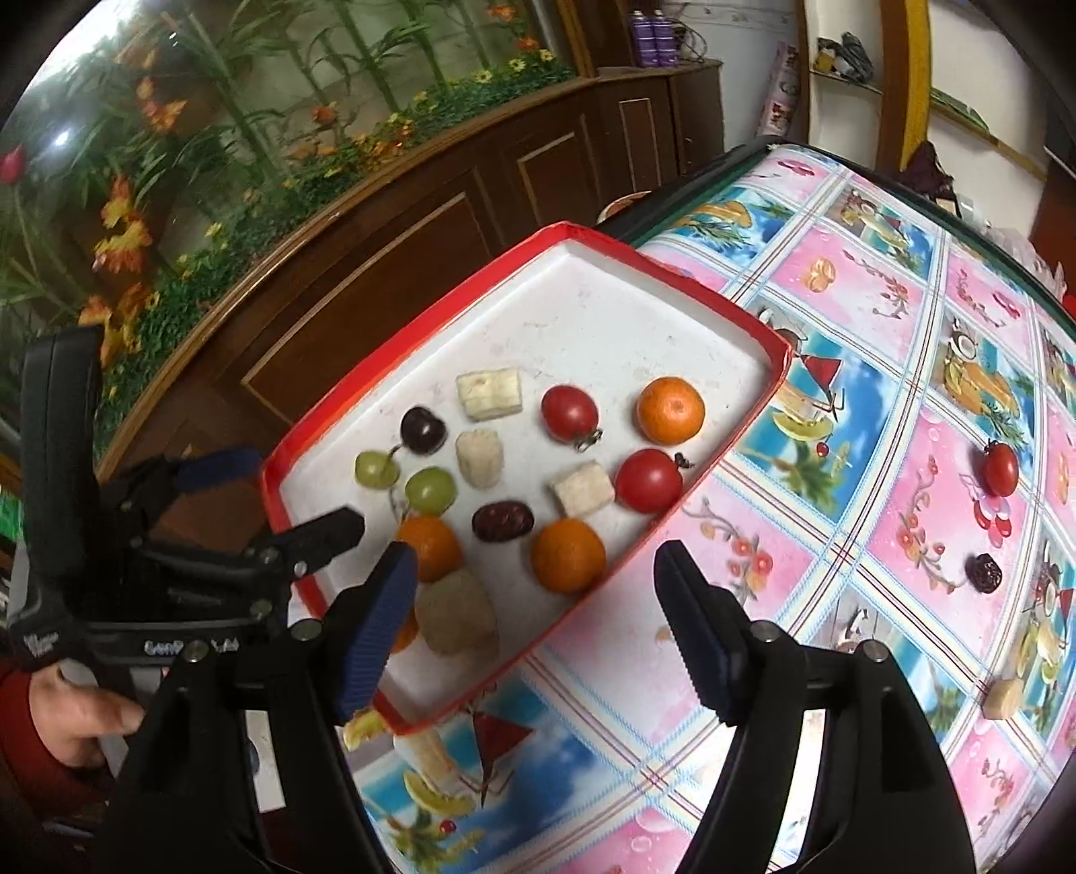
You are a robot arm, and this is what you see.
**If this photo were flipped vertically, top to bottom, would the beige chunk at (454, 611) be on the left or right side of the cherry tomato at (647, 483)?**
left

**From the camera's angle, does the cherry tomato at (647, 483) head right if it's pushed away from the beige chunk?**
yes

